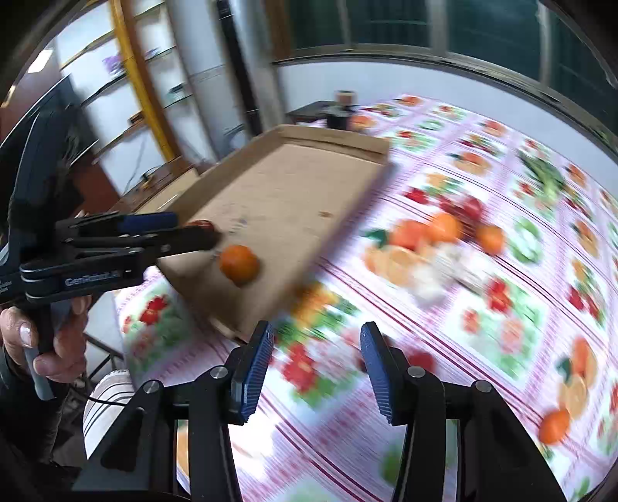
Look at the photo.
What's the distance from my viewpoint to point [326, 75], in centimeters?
132.9

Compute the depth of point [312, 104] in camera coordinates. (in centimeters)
146.6

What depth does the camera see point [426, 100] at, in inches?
19.7

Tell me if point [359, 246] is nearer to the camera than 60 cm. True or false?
true

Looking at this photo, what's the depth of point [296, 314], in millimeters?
197

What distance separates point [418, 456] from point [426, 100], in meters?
0.753

